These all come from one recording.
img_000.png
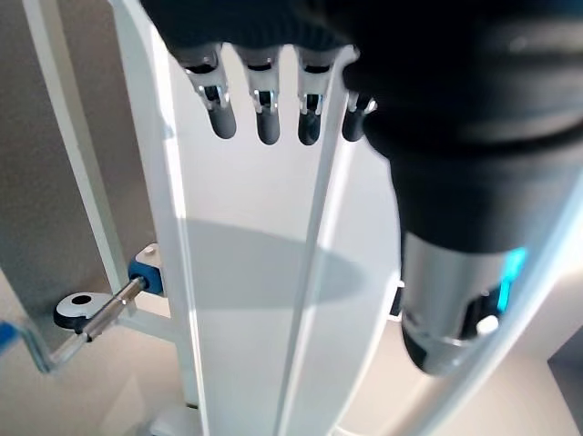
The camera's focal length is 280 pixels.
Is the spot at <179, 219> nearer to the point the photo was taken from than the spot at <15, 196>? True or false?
True.
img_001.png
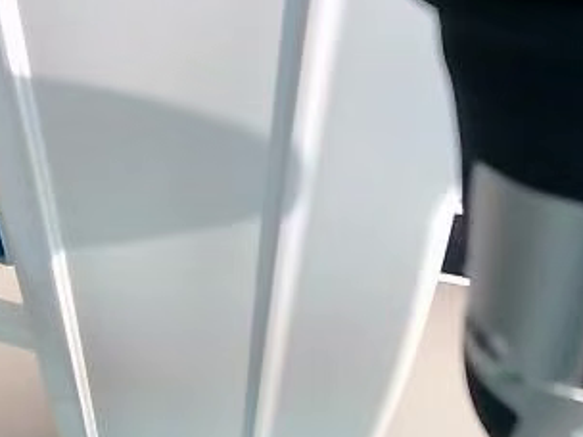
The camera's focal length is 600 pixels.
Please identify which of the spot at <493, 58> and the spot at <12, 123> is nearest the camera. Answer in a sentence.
Between the spot at <493, 58> and the spot at <12, 123>, the one more in the foreground is the spot at <493, 58>.
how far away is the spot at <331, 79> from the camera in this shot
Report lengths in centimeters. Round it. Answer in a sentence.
The spot at <331, 79> has a depth from the camera of 24 centimeters.
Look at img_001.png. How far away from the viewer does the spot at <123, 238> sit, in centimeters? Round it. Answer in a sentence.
The spot at <123, 238> has a depth from the camera of 32 centimeters.
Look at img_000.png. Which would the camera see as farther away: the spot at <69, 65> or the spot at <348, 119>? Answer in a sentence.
Comparing how far the spot at <69, 65> and the spot at <348, 119> are from the camera, the farther is the spot at <69, 65>.
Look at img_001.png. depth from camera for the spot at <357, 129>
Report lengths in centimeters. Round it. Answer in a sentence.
From where the picture was taken, the spot at <357, 129> is about 25 centimeters away.
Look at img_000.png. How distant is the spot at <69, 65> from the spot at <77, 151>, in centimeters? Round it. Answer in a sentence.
In the real scene, the spot at <77, 151> and the spot at <69, 65> are separated by 13 centimeters, point to point.
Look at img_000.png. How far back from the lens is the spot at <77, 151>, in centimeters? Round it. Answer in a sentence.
The distance between the camera and the spot at <77, 151> comes out to 46 centimeters.
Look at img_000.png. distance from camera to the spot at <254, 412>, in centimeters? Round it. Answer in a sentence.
Relative to the camera, the spot at <254, 412> sits at a depth of 39 centimeters.
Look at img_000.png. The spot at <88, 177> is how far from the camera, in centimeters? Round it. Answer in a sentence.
In camera coordinates, the spot at <88, 177> has a depth of 48 centimeters.
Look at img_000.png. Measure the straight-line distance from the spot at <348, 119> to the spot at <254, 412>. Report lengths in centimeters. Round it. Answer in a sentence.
The Euclidean distance from the spot at <348, 119> to the spot at <254, 412> measures 40 centimeters.
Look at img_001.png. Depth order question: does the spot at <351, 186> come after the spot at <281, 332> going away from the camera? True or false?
False.
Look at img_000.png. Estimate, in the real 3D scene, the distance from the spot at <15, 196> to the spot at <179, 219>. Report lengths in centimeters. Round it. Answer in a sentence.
The spot at <15, 196> and the spot at <179, 219> sit about 45 centimeters from each other.
